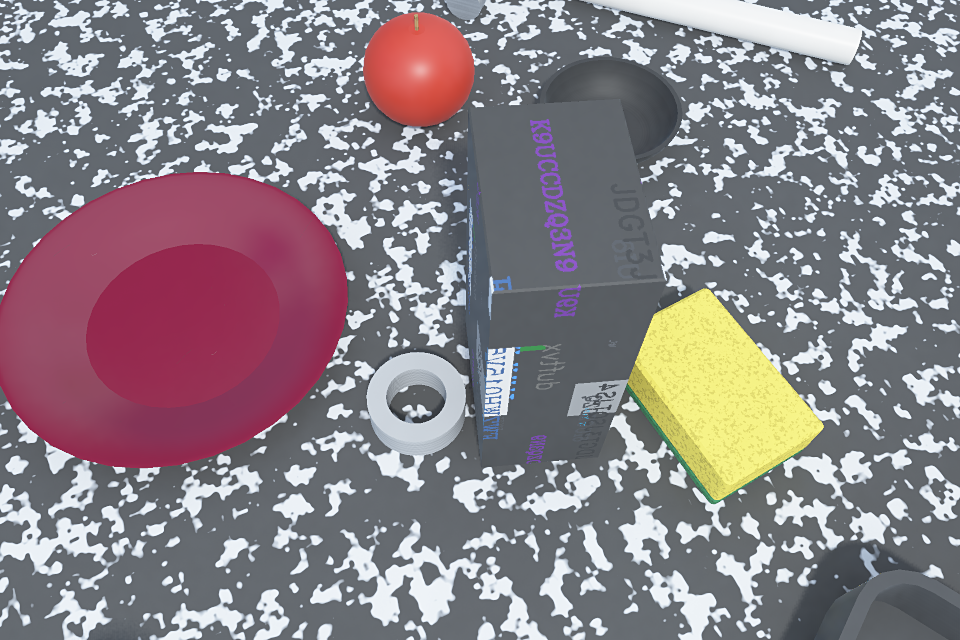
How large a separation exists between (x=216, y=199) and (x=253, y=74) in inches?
4.96

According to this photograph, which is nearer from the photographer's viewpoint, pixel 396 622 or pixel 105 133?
pixel 396 622

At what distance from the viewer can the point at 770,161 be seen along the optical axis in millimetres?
553

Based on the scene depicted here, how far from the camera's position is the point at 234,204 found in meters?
0.506

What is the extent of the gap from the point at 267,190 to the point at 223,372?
117 mm

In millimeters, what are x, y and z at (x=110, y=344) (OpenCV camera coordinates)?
(-209, 14, 468)

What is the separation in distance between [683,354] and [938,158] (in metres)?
0.266

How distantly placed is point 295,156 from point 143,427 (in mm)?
206

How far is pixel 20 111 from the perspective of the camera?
1.844 ft

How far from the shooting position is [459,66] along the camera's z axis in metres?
0.519

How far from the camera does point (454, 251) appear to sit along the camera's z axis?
0.510 metres

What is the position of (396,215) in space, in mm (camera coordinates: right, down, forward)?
(-53, -66, 523)

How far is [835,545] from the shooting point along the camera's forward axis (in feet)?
1.384

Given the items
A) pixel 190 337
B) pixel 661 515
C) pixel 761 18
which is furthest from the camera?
pixel 761 18

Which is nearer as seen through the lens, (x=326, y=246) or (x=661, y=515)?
(x=661, y=515)

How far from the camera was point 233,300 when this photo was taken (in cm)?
48.4

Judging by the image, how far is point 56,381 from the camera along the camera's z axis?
447 mm

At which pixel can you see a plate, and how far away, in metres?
[171,320], 0.477 metres
